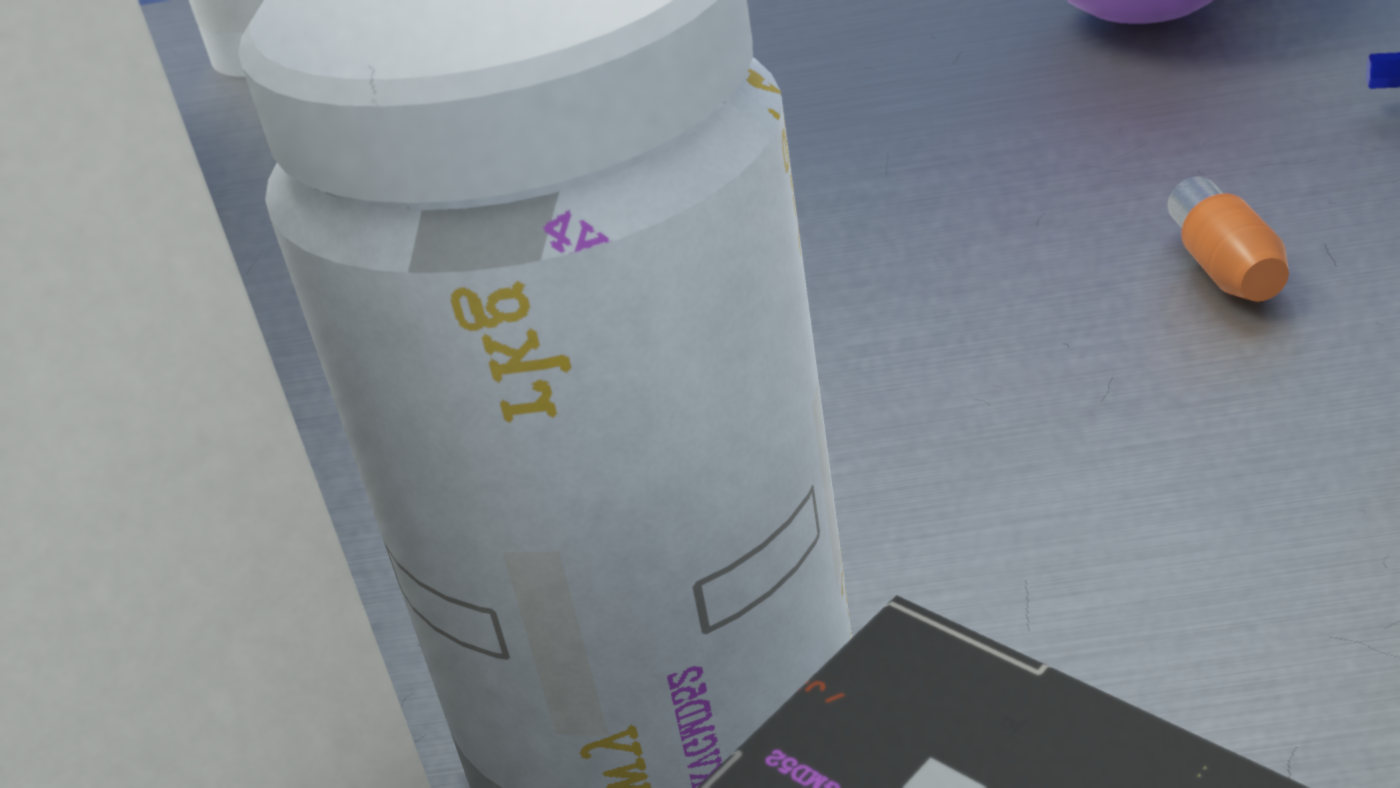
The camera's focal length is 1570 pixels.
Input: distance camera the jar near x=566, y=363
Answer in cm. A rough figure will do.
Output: 17 centimetres
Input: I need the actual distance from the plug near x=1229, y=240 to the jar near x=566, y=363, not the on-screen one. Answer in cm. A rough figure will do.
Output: 19 centimetres
